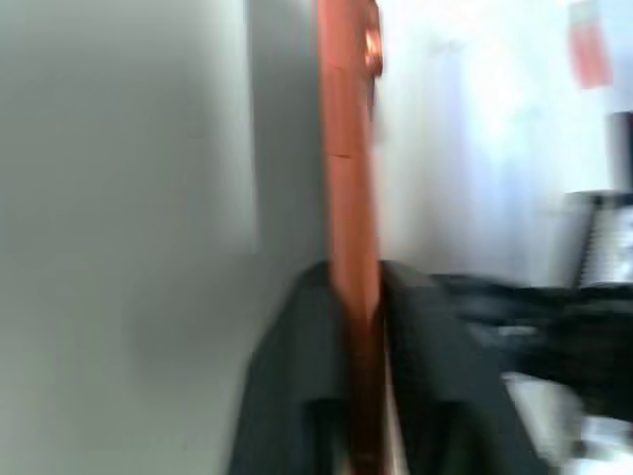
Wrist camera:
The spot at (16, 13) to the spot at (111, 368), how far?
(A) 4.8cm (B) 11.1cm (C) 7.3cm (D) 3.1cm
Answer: (C) 7.3cm
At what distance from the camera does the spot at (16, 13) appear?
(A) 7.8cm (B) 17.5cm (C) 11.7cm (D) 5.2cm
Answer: (A) 7.8cm
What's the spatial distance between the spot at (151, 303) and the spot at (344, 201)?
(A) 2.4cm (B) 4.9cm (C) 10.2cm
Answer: (B) 4.9cm
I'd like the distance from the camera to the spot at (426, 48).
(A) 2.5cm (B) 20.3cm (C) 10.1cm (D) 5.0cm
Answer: (B) 20.3cm
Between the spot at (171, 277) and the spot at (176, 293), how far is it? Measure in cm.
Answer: 0.4cm
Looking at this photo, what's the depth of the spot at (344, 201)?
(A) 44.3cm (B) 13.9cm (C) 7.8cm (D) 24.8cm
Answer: (C) 7.8cm
